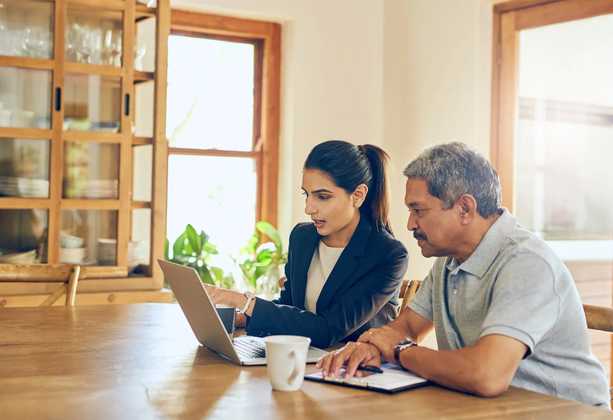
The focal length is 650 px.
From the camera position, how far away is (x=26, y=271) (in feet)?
7.52

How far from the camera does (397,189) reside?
4.11m

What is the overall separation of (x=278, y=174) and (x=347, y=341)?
2.40m

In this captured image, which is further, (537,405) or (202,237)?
(202,237)

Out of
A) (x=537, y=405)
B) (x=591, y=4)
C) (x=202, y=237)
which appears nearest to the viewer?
(x=537, y=405)

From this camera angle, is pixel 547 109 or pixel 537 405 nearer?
pixel 537 405

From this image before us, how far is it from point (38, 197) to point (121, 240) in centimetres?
43

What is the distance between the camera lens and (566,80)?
3287 millimetres

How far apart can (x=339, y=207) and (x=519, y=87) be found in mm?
1925

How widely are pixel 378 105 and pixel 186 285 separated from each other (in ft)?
10.0

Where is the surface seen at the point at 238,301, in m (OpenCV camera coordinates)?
(-0.17, 0.23, 1.66)

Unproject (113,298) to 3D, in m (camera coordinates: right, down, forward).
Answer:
(-0.92, 0.42, 3.08)

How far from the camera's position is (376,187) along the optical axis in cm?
209

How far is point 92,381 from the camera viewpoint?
1178mm

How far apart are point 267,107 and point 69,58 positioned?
1377 millimetres

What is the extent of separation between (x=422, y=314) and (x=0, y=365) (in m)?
0.98

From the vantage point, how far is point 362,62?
417cm

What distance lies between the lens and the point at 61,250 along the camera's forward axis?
3.04 meters

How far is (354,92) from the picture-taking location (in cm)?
416

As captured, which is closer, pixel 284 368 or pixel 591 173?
pixel 284 368

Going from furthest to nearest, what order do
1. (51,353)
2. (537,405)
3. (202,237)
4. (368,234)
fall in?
(202,237) > (368,234) > (51,353) > (537,405)

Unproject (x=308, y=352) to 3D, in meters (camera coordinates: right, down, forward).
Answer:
(0.01, 0.33, 1.48)

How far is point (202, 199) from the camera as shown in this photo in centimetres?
402
